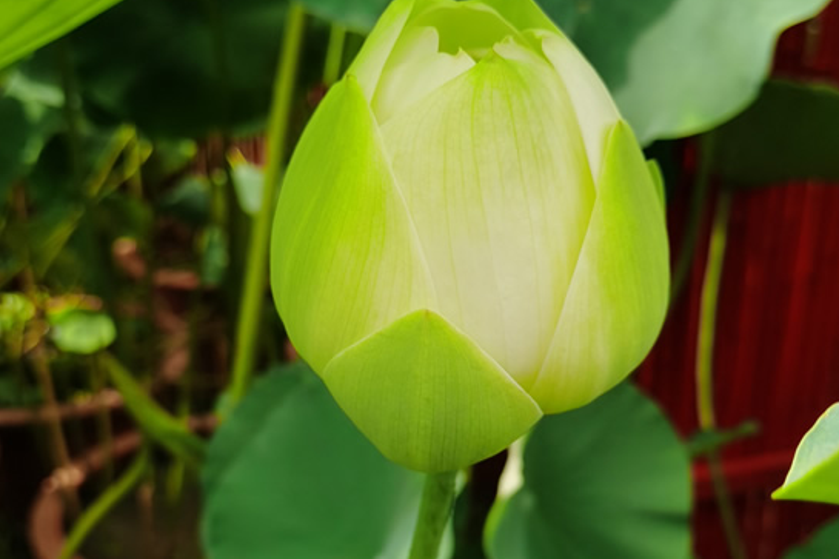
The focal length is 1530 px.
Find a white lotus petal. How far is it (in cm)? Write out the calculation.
Position in the image: (496, 202)
Edge pixels: (482, 60), (519, 381)
Span in the image = √((519 − 482)² + (381 − 60)²) = 323 px
Actual span ≈ 7.1 cm
Depth = focal length × actual span / span in the image = 1530 × 7.1 / 323 = 33.6 cm
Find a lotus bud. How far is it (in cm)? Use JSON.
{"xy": [467, 231], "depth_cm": 33.5}
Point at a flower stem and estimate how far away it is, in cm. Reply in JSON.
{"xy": [239, 381], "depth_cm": 76.0}
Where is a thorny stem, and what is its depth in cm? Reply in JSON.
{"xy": [708, 394], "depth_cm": 93.3}
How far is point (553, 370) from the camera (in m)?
0.34
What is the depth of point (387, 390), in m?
0.33
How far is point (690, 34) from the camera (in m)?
0.61
